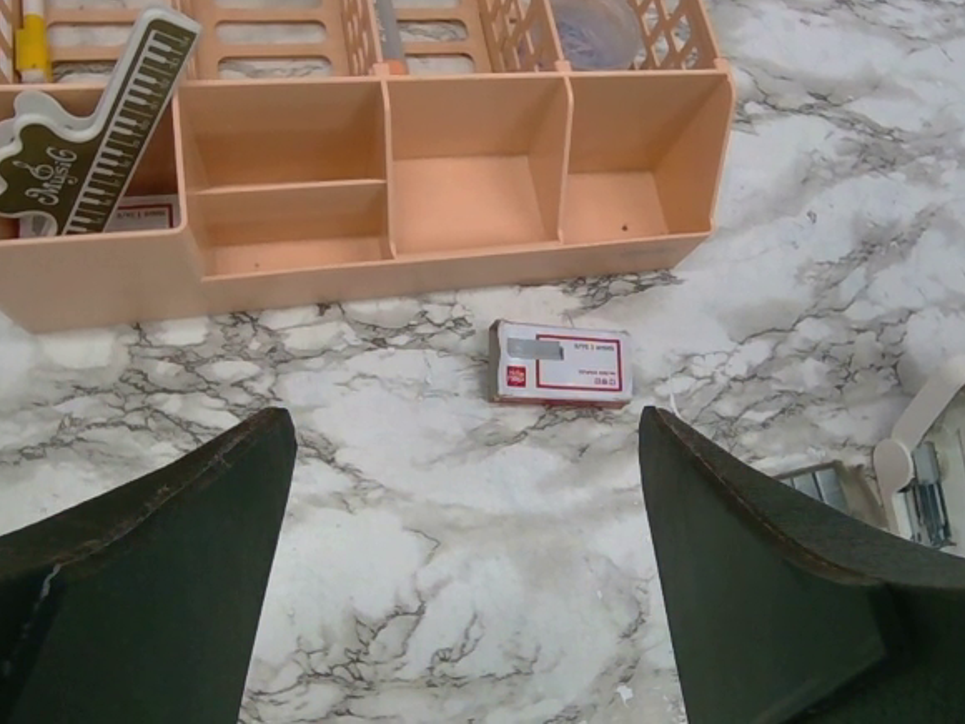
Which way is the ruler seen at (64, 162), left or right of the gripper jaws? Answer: Left
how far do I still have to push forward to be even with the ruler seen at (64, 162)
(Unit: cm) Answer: Roughly 13.7 cm
